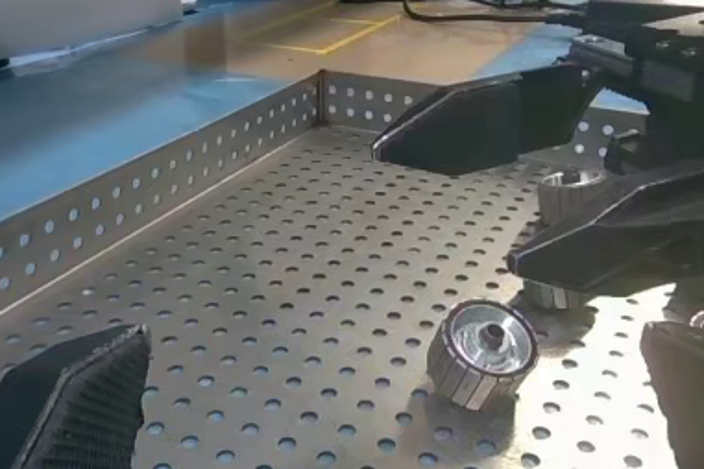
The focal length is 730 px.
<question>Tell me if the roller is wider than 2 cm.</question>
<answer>Yes.</answer>
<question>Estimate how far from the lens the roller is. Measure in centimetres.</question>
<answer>25.5 cm.</answer>
